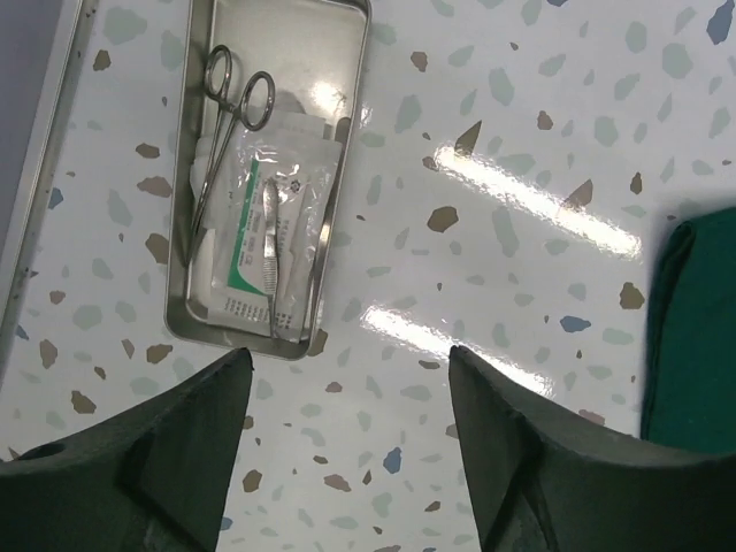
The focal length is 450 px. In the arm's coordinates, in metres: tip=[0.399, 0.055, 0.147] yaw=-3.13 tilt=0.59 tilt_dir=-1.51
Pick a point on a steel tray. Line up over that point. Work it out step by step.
Steel tray: at (305, 46)
Where the gripper would land: (365, 266)
Offset right in the image ~ -0.033 m
Offset up in the image ~ 0.123 m
Image right, in the arm's axes = (cos(yaw), sin(yaw)) = (cos(-3.13), sin(-3.13)) = (-1.000, -0.012)
Image up, in the arm's axes = (-sin(yaw), cos(yaw)) = (0.012, -1.000)
Move = offset right * image right + offset up * image up = -0.033 * (-1.000, -0.012) + 0.123 * (0.012, -1.000) = (0.034, -0.123) m
Target = tip + move = (0.399, 0.055) + (0.034, -0.123) = (0.433, -0.068) m
Distance to move = sqrt(0.034**2 + (-0.123)**2) = 0.128 m
Lined up already (within 0.02 m)? 0.128 >= 0.02, so no
